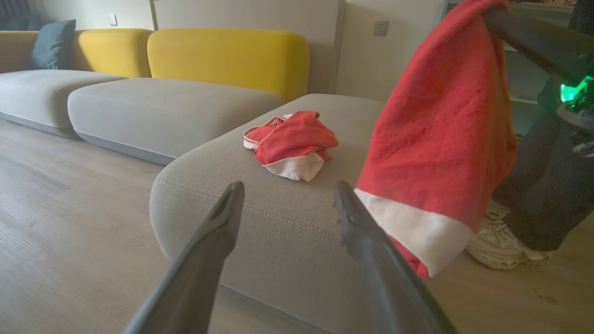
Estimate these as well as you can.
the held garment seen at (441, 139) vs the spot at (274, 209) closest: the held garment seen at (441, 139)
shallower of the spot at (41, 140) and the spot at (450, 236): the spot at (450, 236)
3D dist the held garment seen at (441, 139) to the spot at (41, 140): 208 cm
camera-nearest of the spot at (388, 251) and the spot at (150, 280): the spot at (388, 251)
